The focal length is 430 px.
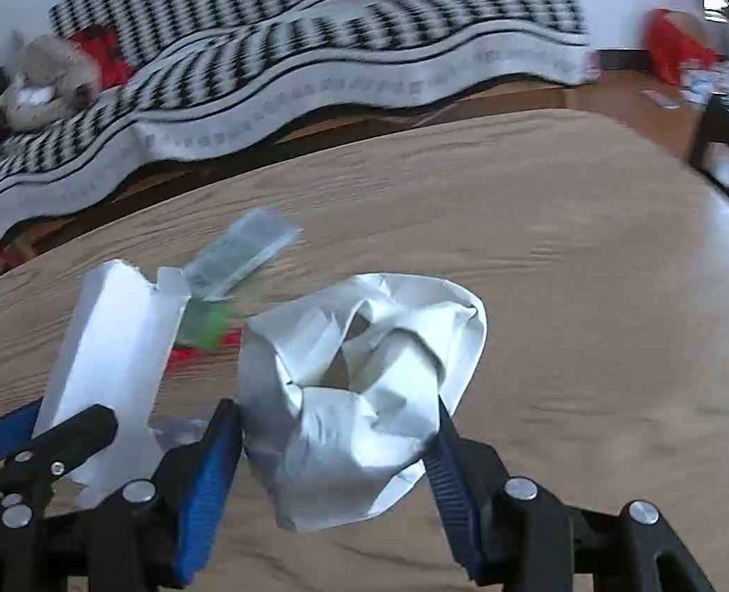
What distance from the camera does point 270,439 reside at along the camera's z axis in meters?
0.09

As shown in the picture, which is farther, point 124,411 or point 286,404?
point 124,411

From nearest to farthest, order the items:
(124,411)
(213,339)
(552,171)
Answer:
(124,411) < (213,339) < (552,171)

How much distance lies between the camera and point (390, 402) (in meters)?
0.09

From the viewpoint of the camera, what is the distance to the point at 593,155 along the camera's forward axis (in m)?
0.36

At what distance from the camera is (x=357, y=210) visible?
365 millimetres

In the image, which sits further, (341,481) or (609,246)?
(609,246)

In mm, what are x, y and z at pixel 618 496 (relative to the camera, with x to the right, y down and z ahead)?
(129, 98, 171)

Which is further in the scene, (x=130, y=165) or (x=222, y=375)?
(x=130, y=165)

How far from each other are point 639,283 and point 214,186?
426mm

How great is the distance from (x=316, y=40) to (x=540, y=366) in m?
0.82

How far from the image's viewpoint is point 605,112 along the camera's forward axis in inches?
51.43

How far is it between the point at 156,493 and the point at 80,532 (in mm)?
18

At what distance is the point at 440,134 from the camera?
43.3 cm

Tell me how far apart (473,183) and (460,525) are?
1.082 ft

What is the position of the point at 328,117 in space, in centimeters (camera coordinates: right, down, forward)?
(-7.1, -38.1, 86.0)

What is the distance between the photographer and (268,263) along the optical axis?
0.34 metres

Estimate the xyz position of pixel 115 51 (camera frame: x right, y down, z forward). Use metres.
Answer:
(-0.767, -0.784, 1.027)

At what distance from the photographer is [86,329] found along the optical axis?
14.7 cm

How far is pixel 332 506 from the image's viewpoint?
0.10 metres

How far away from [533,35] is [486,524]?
1.01 metres

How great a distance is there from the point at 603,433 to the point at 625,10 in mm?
2102

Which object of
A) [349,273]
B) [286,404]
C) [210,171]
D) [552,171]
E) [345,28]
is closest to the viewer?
[286,404]
